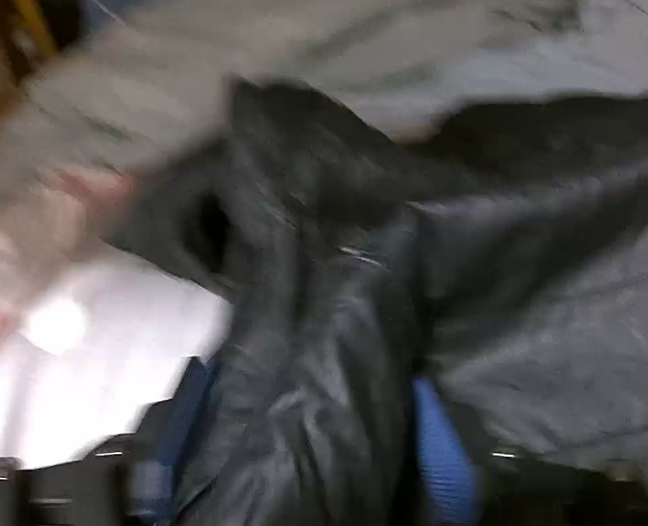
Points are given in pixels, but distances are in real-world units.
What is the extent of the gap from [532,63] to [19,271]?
0.67 metres

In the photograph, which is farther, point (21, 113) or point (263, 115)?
point (21, 113)

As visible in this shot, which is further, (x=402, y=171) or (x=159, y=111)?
(x=159, y=111)

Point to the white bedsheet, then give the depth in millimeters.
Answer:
(53, 402), 243 millimeters

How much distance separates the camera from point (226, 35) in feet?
1.71

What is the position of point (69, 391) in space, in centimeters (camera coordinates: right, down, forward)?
(-18.5, 9.5, 25.0)

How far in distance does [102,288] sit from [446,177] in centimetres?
31.9

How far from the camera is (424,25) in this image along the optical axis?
505mm

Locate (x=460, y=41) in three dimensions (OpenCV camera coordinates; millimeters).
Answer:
(197, -313, 498)

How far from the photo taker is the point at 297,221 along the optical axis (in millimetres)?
213

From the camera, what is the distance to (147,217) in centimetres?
30.6

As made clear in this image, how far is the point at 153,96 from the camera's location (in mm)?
536

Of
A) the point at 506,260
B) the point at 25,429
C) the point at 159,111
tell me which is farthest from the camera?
the point at 159,111

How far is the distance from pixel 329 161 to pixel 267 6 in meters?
0.44

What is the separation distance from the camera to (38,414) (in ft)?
0.77

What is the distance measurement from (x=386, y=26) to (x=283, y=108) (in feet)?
1.24

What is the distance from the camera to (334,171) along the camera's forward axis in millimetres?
226

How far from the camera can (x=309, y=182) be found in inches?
8.77
